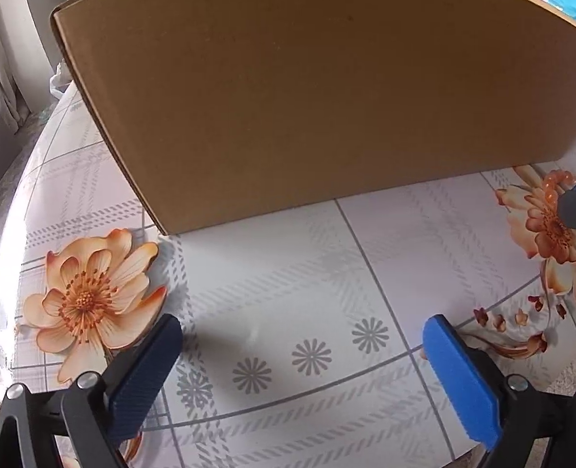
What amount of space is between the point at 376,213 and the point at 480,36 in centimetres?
9.6

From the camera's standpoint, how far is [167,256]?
0.439ft

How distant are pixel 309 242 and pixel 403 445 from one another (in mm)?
96

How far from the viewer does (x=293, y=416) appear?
9.6 cm

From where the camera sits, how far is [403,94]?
0.096 m

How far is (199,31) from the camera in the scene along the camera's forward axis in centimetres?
6.4

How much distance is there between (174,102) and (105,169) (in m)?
0.124

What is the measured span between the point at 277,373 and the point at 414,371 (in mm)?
54

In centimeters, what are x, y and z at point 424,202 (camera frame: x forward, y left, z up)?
(14.5, -7.1, 1.7)

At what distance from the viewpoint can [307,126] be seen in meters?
0.103

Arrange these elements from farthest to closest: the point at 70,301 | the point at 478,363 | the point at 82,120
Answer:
the point at 82,120
the point at 70,301
the point at 478,363

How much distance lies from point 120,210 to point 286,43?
0.420 ft

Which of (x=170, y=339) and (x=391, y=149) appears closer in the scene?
(x=170, y=339)

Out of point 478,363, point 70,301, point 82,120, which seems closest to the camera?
point 478,363

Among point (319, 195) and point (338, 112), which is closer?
point (338, 112)

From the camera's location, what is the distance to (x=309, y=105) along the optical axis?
0.311 feet

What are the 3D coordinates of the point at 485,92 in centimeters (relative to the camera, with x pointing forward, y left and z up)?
(9.9, -8.5, 6.2)

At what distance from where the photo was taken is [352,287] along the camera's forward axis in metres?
0.123

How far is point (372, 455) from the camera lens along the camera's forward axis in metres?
0.085

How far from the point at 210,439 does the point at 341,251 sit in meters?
0.097

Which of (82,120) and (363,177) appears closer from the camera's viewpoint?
(363,177)

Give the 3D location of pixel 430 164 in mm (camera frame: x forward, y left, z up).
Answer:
(138, -73, 36)

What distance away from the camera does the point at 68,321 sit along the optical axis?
11.2 centimetres
